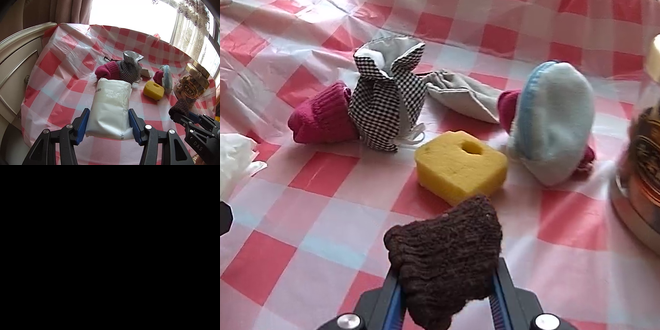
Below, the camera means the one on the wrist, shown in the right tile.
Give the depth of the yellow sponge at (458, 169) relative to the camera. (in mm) The yellow sponge at (458, 169) appears at a camera distance of 217 millimeters.
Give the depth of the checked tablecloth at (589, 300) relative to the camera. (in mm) The checked tablecloth at (589, 300) appears at a camera distance of 169 millimeters.
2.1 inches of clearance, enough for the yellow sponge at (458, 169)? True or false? False
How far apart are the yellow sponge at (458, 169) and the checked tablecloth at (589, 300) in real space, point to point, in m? The actual distance between the yellow sponge at (458, 169) and the checked tablecloth at (589, 300) is close to 0.130 meters.
